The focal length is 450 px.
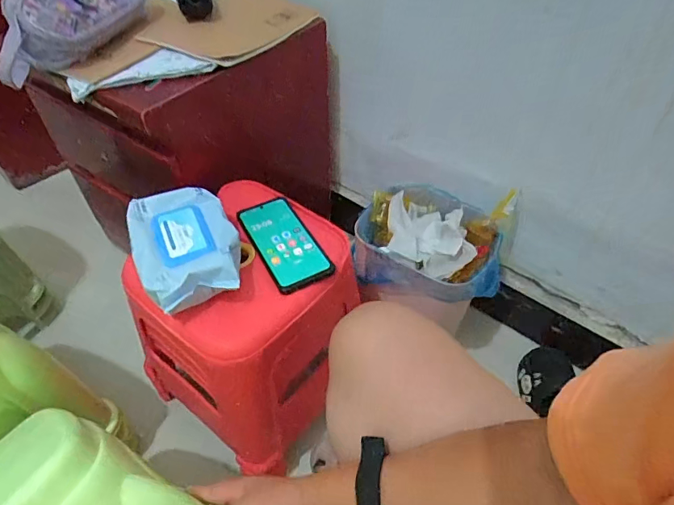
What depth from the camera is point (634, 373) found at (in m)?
0.28

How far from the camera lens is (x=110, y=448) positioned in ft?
1.36

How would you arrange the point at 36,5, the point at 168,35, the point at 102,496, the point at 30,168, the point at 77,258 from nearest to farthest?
the point at 102,496 < the point at 36,5 < the point at 168,35 < the point at 77,258 < the point at 30,168

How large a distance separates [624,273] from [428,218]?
0.34 meters

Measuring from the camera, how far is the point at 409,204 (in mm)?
858

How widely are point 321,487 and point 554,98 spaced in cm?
56.6

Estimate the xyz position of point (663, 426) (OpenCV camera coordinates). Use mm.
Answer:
(171, 91, 237)

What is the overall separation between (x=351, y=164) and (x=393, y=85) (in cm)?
29.5

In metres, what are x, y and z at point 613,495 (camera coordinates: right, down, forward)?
(0.157, 0.138, 0.258)

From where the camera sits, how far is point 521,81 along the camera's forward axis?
60.3 cm

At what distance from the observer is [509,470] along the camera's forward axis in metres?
0.33

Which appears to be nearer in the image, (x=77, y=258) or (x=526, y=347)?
(x=526, y=347)

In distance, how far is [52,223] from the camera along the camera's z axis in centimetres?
136.7

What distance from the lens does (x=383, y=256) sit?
29.09 inches

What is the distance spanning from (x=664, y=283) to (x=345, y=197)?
66.5cm

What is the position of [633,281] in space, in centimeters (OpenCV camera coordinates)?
(49.9, 4.9, 76.3)

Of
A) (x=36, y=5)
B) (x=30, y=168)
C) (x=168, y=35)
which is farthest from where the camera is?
(x=30, y=168)

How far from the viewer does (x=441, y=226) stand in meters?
0.77

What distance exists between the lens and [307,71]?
2.566 ft

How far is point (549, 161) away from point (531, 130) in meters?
0.07

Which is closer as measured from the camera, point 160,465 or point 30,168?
point 160,465

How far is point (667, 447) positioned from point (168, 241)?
0.52 metres

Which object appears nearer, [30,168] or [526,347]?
[526,347]
